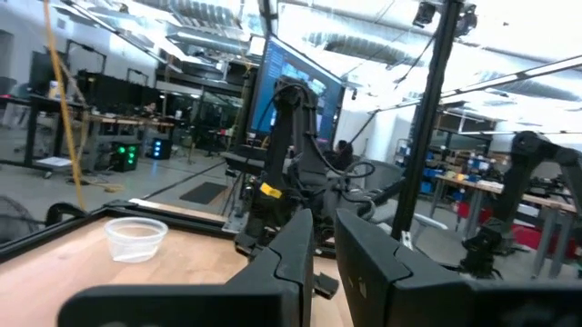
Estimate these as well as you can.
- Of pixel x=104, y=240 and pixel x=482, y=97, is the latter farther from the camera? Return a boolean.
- true
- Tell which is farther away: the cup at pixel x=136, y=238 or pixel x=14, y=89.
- My answer is pixel x=14, y=89.
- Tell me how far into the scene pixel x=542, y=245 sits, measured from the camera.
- It's about 3.35 meters away.
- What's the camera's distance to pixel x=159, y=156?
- 5.82 meters or so.
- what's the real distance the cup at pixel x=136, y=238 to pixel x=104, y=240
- It's about 0.12 meters.
